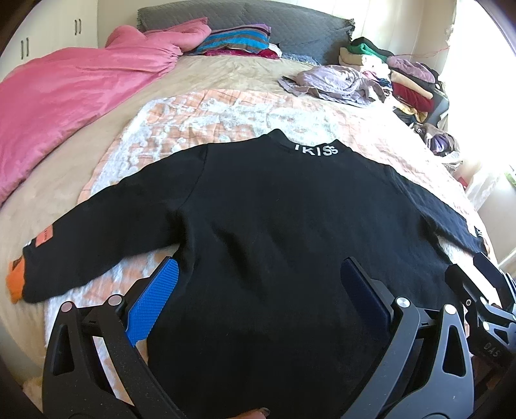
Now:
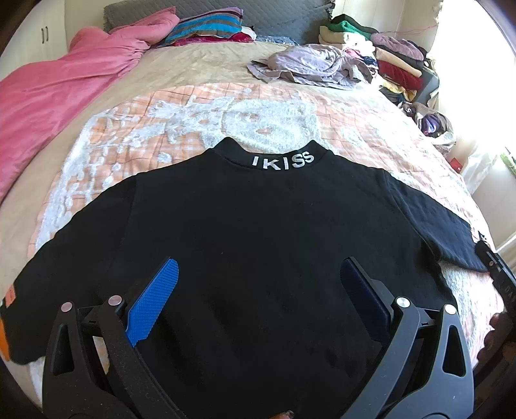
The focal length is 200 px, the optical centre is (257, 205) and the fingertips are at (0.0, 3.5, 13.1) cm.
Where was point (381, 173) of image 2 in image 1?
[387, 168]
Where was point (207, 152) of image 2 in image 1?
[263, 136]
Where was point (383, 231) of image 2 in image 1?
[389, 204]
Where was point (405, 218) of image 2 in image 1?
[406, 199]
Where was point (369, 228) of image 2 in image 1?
[378, 200]
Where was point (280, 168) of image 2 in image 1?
[314, 154]
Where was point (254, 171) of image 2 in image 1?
[296, 153]
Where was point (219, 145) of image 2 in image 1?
[271, 133]
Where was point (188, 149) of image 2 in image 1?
[243, 135]
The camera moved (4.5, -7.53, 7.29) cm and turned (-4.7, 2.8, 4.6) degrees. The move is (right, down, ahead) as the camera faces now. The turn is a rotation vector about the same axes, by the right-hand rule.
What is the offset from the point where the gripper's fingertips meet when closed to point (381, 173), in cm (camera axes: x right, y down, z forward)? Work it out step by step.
Match in image 1: (387, 168)
Lens distortion: too large to triangulate
Depth ≈ 27.0 cm
Right of the camera ≈ 19.7 cm
Down from the camera ≈ -5.1 cm
Offset = (right, down, depth) - fingertips = (19.7, -5.1, 27.0) - (0.0, 3.5, 13.1) = (19.7, -8.6, 13.9) cm
Between the fingers? no
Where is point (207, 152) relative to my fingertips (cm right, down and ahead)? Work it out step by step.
Match in image 1: (263, 136)
Lens distortion: small
With the camera's turn undone = (263, 136) rotated by (4.7, -2.8, -4.6) degrees = (247, 117)
Parallax in x = 247 - 207 = 40 px
Pixels from centre = 247 - 257 = -10 px
Depth = (focal length · move right - pixels from centre · move ahead) / parallax = (200 · 4.5 - (-10) · 7.29) / 40 = (900 - (-72.9)) / 40 = 972.9 / 40 = 24.3 cm
Right of the camera ≈ -6.3 cm
Down from the camera ≈ -6.7 cm
Offset = (right, down, depth) - fingertips = (-6.3, -6.7, 24.3) - (0.0, 3.5, 13.1) = (-6.3, -10.2, 11.2) cm
Between the fingers? no
